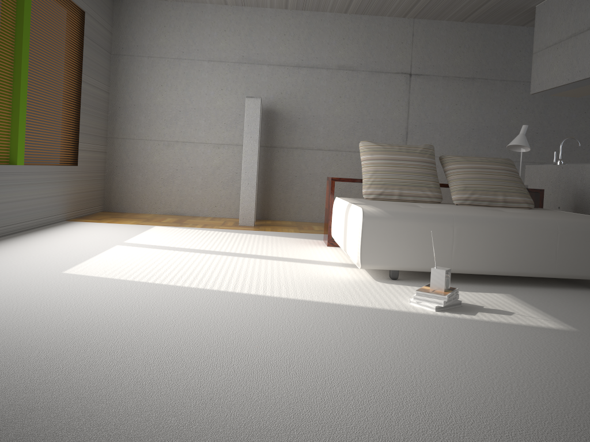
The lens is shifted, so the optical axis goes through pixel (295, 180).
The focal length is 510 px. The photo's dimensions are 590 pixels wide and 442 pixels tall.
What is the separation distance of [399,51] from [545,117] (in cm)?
246

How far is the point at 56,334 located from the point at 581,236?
3.49 meters

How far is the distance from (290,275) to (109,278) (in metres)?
1.24

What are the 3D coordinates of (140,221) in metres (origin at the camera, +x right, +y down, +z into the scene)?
(-1.97, 0.53, 6.47)

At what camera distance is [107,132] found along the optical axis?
748 cm

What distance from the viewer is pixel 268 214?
25.0 ft

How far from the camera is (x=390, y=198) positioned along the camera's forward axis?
494 centimetres

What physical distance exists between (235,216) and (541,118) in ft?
16.0

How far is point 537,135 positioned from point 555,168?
71.1 inches

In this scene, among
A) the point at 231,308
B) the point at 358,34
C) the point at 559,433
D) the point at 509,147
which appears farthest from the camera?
the point at 358,34

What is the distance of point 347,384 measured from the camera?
6.09 feet

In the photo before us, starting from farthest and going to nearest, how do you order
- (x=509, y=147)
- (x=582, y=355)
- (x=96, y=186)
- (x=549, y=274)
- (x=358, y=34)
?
(x=358, y=34) > (x=96, y=186) > (x=509, y=147) > (x=549, y=274) > (x=582, y=355)

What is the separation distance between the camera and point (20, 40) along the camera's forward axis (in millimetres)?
4856

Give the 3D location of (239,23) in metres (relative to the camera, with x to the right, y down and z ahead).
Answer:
(-0.81, -2.32, 7.53)

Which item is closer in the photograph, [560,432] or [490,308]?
[560,432]

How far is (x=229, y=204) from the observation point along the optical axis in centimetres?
759

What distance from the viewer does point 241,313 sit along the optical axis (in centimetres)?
267

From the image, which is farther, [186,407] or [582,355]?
[582,355]

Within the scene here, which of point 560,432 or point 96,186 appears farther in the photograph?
point 96,186

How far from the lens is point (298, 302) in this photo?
2.97m

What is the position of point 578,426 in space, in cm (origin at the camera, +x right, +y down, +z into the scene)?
(91, 79, 163)

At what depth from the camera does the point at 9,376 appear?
1.76 m

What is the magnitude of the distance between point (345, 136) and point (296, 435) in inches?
251
